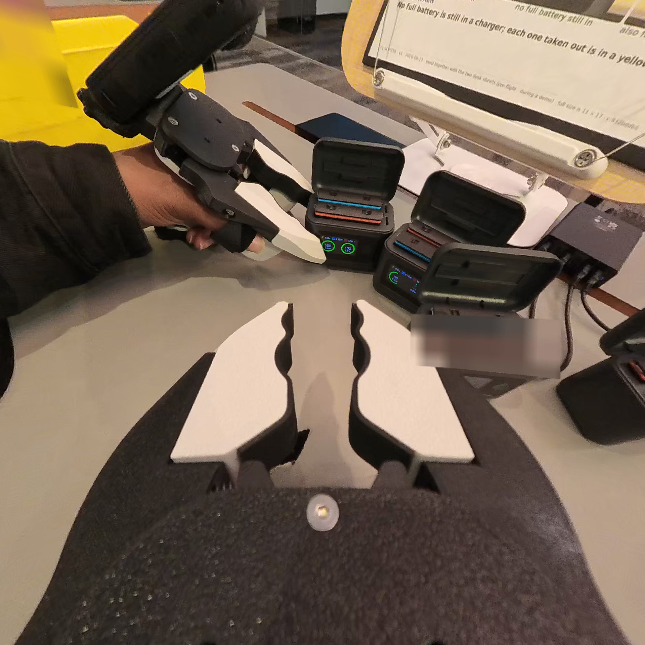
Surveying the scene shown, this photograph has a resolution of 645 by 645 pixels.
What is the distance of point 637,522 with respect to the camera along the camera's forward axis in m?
0.164

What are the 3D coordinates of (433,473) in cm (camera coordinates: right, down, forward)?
(2.4, 3.3, 5.9)

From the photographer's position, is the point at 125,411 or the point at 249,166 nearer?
the point at 125,411

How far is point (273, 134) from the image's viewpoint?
410mm

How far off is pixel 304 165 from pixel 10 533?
41.8 centimetres

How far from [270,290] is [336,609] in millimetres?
220

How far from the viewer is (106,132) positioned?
0.997 ft

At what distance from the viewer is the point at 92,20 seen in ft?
1.025

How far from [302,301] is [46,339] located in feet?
0.632

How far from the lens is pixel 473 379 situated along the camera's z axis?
6.74 inches

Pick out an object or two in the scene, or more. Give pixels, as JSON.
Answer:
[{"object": "yellow bin", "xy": [73, 76]}]

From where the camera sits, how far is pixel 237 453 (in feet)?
0.208

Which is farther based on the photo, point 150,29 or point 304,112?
point 304,112

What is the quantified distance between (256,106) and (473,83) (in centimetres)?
37.5

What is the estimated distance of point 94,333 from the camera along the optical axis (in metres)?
0.206

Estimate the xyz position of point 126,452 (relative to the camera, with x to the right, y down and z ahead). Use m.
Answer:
(-0.046, 0.030, 0.063)

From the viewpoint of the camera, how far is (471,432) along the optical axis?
2.66 inches

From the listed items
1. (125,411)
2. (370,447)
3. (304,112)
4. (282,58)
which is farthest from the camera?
(282,58)
